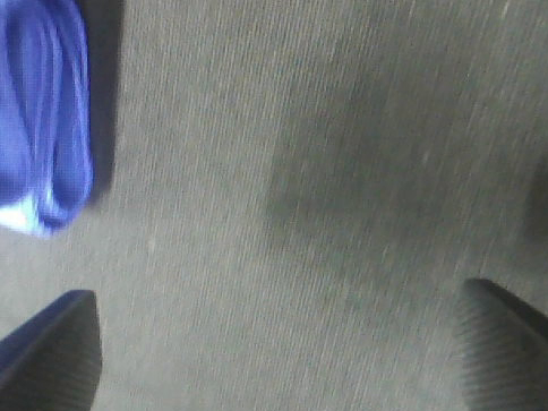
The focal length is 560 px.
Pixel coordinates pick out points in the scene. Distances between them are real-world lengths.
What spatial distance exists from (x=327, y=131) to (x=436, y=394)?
82mm

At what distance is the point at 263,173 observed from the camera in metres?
0.17

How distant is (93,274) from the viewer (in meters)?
0.20

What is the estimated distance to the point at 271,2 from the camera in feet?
0.49

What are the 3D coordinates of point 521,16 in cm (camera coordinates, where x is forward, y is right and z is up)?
(13.0, 5.7, 4.4)

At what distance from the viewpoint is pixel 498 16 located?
132 millimetres

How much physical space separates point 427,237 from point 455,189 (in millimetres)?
16

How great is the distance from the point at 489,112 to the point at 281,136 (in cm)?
5.5

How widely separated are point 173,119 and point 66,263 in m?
0.07

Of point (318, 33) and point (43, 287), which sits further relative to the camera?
point (43, 287)

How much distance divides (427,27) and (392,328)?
85 millimetres

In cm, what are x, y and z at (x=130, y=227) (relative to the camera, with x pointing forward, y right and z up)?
(18.7, -4.7, -0.7)

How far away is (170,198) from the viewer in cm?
17.8

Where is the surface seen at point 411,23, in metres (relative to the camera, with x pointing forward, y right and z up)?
(0.139, 0.034, 0.045)

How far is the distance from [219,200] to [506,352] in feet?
0.32

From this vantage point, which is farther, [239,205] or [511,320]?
[239,205]

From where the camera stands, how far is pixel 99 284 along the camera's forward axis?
0.20 meters

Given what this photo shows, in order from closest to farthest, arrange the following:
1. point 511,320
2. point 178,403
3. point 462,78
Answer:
point 511,320, point 462,78, point 178,403

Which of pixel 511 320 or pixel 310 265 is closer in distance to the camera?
pixel 511 320

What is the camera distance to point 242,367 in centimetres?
19.1

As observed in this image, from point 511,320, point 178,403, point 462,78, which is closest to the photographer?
point 511,320

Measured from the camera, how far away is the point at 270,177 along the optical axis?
6.53 inches

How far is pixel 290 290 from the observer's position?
0.17 m
